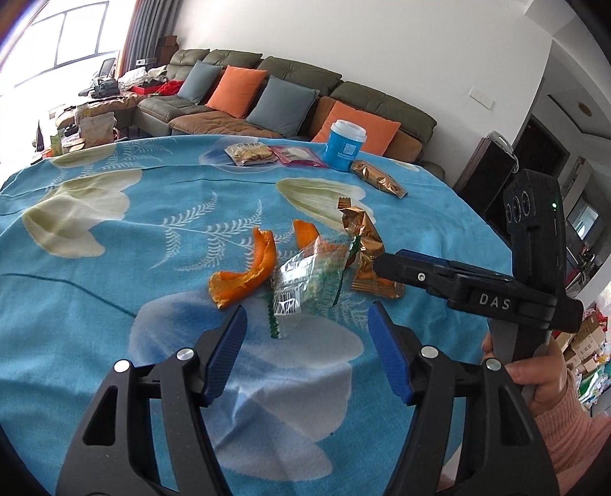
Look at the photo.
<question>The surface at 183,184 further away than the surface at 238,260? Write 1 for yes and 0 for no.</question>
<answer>1</answer>
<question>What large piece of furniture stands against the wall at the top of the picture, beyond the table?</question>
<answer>A sofa</answer>
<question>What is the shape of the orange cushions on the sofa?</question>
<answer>Roughly square</answer>
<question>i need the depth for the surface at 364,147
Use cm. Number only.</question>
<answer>115</answer>
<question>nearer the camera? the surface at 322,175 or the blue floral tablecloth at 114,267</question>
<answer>blue floral tablecloth at 114,267</answer>
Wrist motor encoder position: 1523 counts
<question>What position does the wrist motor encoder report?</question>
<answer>The wrist motor encoder reports a position of 1523 counts.</answer>
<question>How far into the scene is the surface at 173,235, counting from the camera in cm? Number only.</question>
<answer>17</answer>
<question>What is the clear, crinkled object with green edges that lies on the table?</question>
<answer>It is a transparent plastic wrapper.</answer>
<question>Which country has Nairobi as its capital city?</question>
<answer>Kenya</answer>
